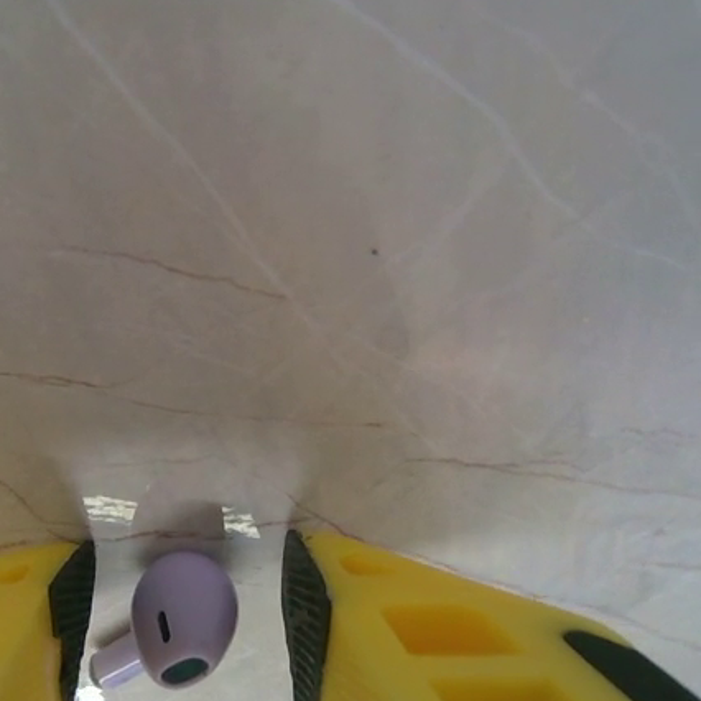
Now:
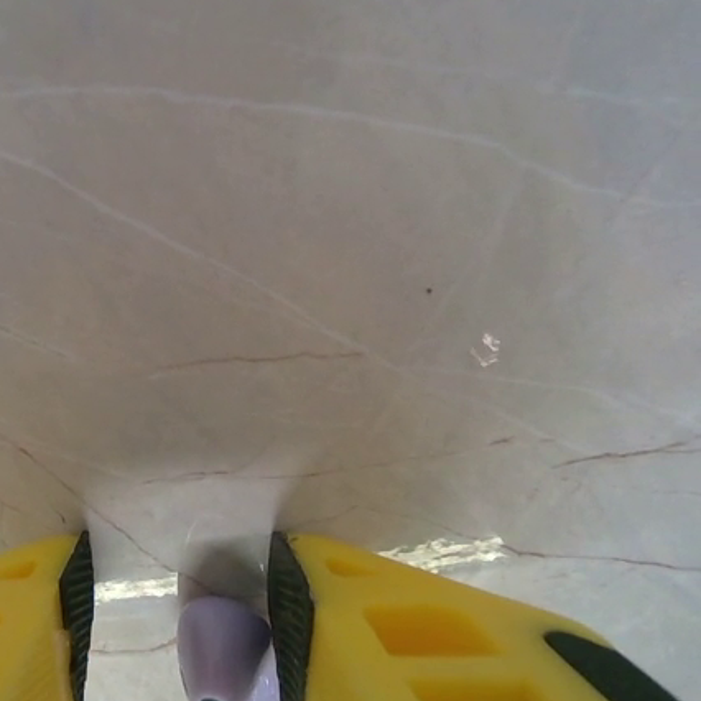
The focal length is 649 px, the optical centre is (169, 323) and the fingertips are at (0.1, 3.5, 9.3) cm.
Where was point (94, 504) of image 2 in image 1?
out of view
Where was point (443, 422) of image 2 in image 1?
[331, 391]
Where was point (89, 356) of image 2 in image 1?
out of view
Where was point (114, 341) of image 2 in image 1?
[22, 196]
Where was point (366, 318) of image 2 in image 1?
[304, 260]
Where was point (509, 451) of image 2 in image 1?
[377, 436]
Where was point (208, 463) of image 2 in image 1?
[79, 370]
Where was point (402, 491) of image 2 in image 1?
[265, 450]
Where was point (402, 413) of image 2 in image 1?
[296, 372]
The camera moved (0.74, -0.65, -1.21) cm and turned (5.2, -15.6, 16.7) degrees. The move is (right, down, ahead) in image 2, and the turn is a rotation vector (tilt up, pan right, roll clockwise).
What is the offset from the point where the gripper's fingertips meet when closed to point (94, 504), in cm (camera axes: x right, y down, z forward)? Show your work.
Same point in image 1: out of view, so can't triangulate
Depth ~ 8.8 cm
Right of the camera = (x - centre x) * depth / focal length = (94 - 169) * 8.8 / 649 = -1.0 cm
Down from the camera = (y - centre y) * depth / focal length = (504 - 323) * 8.8 / 649 = 2.5 cm
Offset = (right, down, depth) - fingertips = (-1.0, 2.5, 8.8) - (0.1, 3.5, 9.3) = (-1.1, -1.0, -0.5) cm
Between the fingers? maybe
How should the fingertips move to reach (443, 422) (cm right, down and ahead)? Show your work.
Same point in image 1: (331, 391)
Lens distortion: small
Corrected for the turn = (331, 391) rotated by (-5.2, 15.6, -16.7) degrees = (563, 378)
Shift in x = 563 - 443 = 120 px
Pixels from centre = 563 - 169 = 394 px
Depth = (focal length * move right - pixels from centre * move ahead) / shift = (649 * 0.74 - 394 * (-1.21)) / 120 = (480.26 - (-476.74)) / 120 = 957 / 120 = 8.0 cm
Right of the camera = (x - centre x) * depth / focal length = (443 - 169) * 8.0 / 649 = 3.4 cm
Down from the camera = (y - centre y) * depth / focal length = (422 - 323) * 8.0 / 649 = 1.2 cm
Offset = (right, down, depth) - fingertips = (3.4, 1.2, 8.0) - (0.1, 3.5, 9.3) = (3.3, -2.3, -1.3) cm
Between the fingers? no
